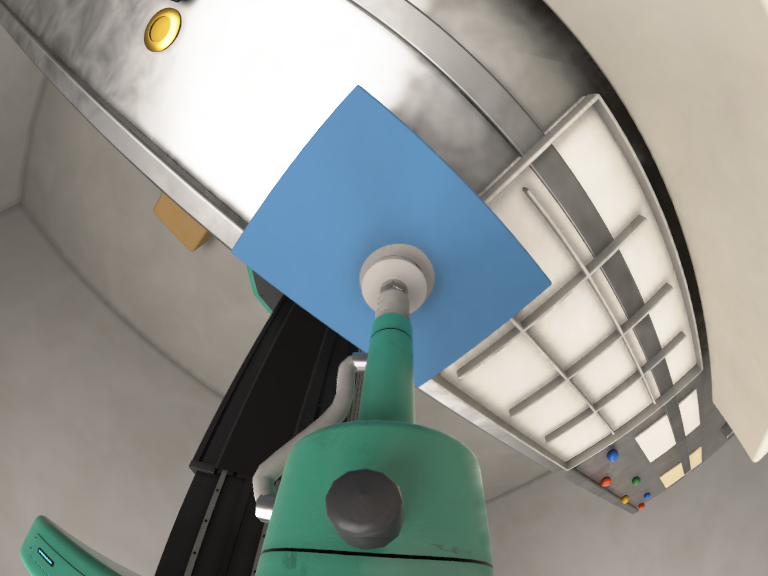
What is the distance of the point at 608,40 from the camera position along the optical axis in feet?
0.417

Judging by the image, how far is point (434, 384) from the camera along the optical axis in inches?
13.47

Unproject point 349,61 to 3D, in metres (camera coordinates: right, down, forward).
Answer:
(-0.027, -0.180, 0.207)

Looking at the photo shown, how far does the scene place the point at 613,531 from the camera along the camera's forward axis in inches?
48.87

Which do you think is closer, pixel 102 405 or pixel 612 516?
pixel 102 405

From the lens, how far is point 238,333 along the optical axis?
4.673 ft

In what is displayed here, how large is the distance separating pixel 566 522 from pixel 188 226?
9.348ft

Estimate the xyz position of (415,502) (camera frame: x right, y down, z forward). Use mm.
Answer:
(6, 38, 47)

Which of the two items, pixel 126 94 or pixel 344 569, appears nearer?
pixel 344 569

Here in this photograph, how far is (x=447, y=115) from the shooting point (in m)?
0.226

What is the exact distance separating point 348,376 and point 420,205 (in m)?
0.095

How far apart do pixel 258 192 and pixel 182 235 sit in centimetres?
105.3

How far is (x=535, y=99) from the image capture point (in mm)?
212

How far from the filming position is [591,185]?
0.764ft

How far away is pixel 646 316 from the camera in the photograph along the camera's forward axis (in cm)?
29.3

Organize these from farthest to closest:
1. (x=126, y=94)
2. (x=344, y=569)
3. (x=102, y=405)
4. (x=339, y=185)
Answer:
(x=102, y=405) > (x=126, y=94) > (x=339, y=185) > (x=344, y=569)

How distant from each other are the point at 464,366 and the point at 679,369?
389mm

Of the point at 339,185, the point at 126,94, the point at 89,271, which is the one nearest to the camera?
the point at 339,185

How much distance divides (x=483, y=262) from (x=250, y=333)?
1.445 meters

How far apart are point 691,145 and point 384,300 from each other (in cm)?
23.8

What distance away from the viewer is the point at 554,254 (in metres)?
0.267

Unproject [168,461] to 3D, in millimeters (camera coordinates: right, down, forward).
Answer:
(-1069, 861, 1154)

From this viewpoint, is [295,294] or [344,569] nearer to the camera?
[344,569]
